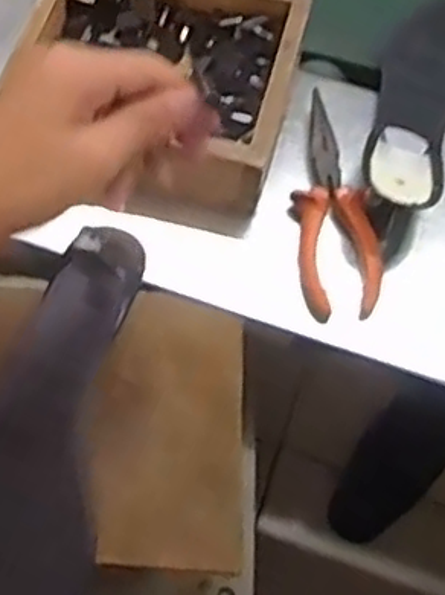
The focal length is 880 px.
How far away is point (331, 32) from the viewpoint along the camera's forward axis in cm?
75.7

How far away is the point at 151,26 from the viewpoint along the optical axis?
0.62 meters

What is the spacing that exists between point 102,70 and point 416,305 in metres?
0.29

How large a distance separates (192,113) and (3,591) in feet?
0.87

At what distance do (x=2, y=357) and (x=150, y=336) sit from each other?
3.39 inches

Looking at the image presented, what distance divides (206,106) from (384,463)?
3.237 feet

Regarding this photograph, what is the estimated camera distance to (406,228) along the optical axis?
601 millimetres

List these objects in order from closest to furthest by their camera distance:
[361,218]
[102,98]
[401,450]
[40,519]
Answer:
[102,98]
[40,519]
[361,218]
[401,450]

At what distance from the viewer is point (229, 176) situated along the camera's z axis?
53.8 cm

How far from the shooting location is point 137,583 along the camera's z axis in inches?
23.73

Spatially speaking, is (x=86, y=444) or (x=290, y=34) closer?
(x=86, y=444)

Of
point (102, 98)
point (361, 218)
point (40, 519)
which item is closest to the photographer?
point (102, 98)

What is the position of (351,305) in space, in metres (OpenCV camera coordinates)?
(0.083, 0.004, 0.585)

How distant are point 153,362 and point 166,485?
6.9 centimetres

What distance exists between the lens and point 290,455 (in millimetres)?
1340

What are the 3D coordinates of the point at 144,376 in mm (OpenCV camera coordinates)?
(-45, 44, 514)

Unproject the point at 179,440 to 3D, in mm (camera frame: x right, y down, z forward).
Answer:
(-25, 79, 506)

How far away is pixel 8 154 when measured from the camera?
373mm

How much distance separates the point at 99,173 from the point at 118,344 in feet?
0.51

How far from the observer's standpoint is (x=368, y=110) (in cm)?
62.5

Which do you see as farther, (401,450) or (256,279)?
(401,450)

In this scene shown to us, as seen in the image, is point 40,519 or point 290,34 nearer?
point 40,519

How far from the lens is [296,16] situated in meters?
0.59
